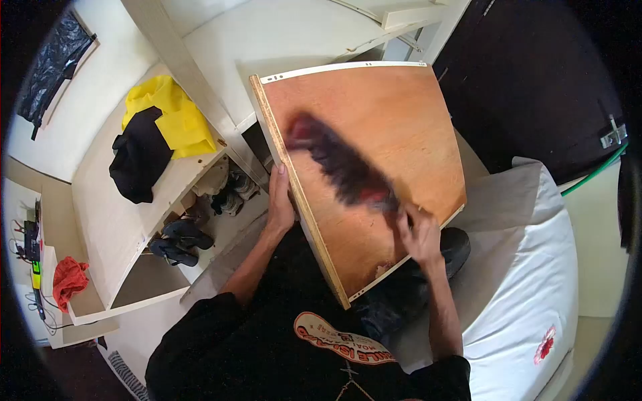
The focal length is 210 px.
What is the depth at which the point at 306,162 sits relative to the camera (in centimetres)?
31.7

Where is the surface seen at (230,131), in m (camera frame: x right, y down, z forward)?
(-0.158, -0.123, 0.321)

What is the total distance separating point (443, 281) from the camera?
1.030 ft

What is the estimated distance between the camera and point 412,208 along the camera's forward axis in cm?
34.2

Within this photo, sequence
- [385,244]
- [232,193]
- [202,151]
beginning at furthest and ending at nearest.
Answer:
[232,193] → [385,244] → [202,151]

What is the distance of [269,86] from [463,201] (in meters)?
0.594

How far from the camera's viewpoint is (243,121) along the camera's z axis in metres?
0.329

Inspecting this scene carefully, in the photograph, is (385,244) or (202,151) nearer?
(202,151)

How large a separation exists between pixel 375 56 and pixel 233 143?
45.7cm

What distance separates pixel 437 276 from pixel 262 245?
1.031 ft

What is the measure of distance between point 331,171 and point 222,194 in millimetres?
587

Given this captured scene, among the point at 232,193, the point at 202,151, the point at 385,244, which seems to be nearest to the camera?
the point at 202,151

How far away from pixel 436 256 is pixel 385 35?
21.80 inches

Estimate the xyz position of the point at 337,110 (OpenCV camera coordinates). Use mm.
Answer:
(28, -158, 333)

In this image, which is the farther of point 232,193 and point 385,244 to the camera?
point 232,193

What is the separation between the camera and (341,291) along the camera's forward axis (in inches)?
14.16

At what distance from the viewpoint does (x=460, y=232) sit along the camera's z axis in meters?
0.457

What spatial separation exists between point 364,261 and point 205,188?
0.592 m

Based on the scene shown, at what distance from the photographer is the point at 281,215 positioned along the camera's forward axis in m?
0.319

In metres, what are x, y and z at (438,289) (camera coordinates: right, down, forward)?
(0.215, 0.163, 0.308)

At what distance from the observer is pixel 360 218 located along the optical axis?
365 millimetres

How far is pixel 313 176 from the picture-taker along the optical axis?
0.323 metres
